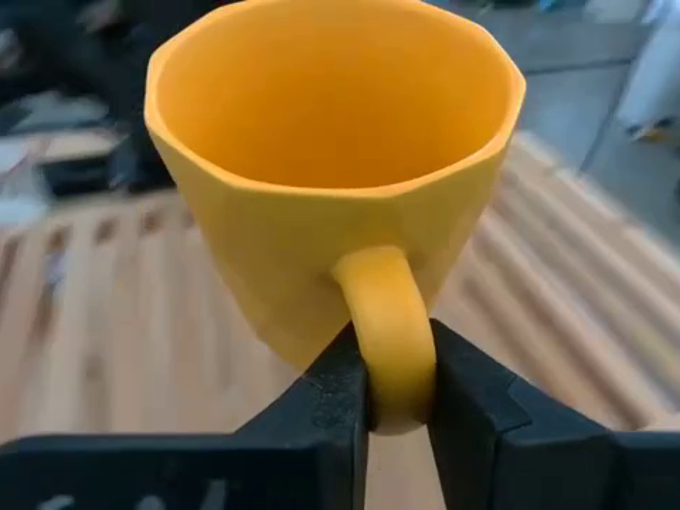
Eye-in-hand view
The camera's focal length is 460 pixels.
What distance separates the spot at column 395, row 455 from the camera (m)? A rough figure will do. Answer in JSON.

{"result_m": 0.18}

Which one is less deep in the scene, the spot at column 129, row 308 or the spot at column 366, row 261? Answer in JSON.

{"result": "spot at column 366, row 261"}

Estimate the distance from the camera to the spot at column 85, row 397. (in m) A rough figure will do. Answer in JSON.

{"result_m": 0.20}

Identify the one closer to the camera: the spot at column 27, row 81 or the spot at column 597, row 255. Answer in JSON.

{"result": "spot at column 27, row 81"}

